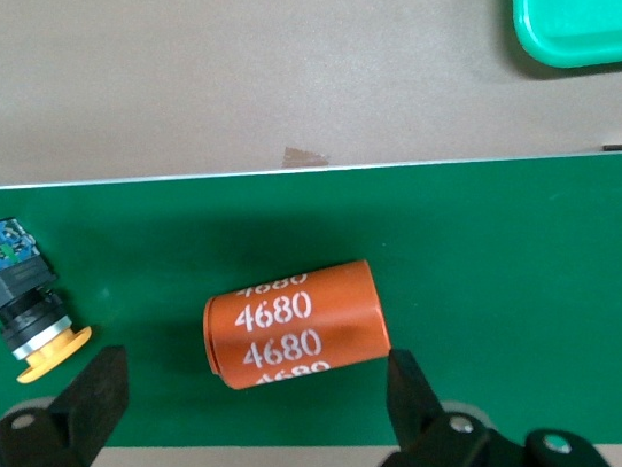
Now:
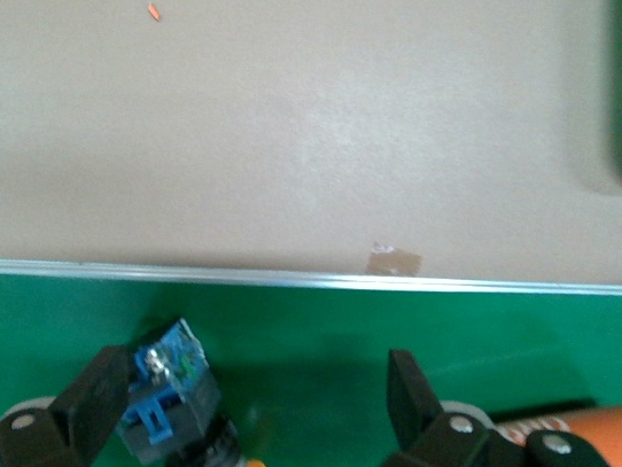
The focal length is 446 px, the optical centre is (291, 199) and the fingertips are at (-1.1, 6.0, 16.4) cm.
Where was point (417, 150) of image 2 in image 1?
[317, 59]
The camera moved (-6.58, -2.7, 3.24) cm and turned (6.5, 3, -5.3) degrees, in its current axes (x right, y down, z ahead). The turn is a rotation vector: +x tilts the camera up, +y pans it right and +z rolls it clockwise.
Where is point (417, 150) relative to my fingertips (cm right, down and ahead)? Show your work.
Same point in image 1: (317, 59)
Lens distortion: small
With the camera's turn undone = (317, 59) rotated by (-6.5, -3, 5.3) degrees = (303, 115)
Parallax in x = 303 - 417 = -114 px
Pixels from centre = 303 - 291 = 12 px
Depth = (focal length * move right - pixels from centre * move ahead) / parallax = (446 * (-6.58) - 12 * 3.24) / (-114) = (-2934.68 - 38.88) / (-114) = -2973.56 / (-114) = 26.1 cm
Right of the camera = (x - centre x) * depth / focal length = (417 - 291) * 26.1 / 446 = 7.4 cm
Down from the camera = (y - centre y) * depth / focal length = (150 - 199) * 26.1 / 446 = -2.9 cm
From the fingertips = (right, down, depth) - fingertips = (7.4, -2.9, 26.1) - (-1.1, 6.0, 16.4) = (8.5, -8.9, 9.7) cm
If I closed now, would that point be between the fingertips? no
